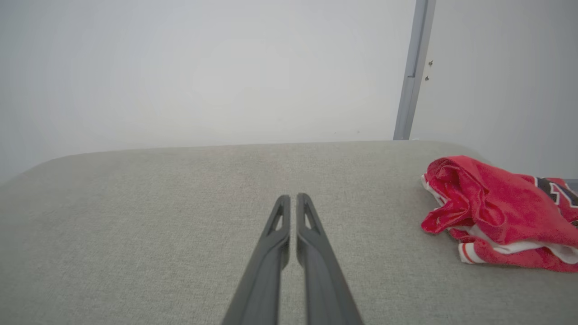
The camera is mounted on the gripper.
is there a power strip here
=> no
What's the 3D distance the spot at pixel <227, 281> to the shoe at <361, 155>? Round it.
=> not found
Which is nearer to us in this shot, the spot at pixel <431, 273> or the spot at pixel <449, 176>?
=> the spot at pixel <431, 273>
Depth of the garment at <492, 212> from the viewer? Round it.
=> about 21 centimeters
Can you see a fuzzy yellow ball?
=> no
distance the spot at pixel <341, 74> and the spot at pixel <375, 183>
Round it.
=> about 36 centimeters
